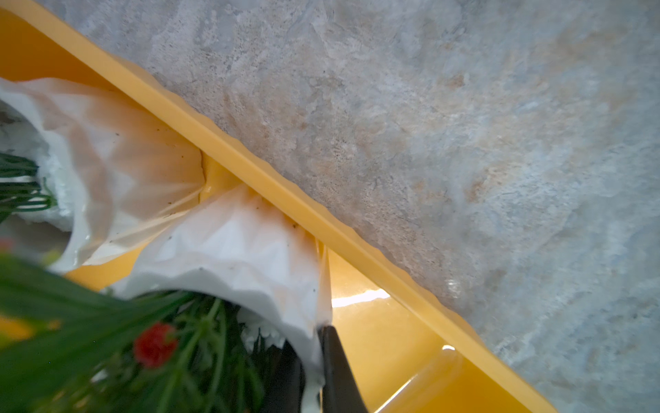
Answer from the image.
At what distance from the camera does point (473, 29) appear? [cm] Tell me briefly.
Looking through the camera, point (473, 29) is about 11.6 cm away.
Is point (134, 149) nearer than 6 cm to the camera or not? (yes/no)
No.
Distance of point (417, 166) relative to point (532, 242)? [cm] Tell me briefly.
The 3D distance between point (532, 242) and point (417, 166) comes to 8.1 cm.
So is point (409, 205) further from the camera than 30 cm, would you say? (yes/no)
No.
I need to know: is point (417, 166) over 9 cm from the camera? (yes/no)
Yes.
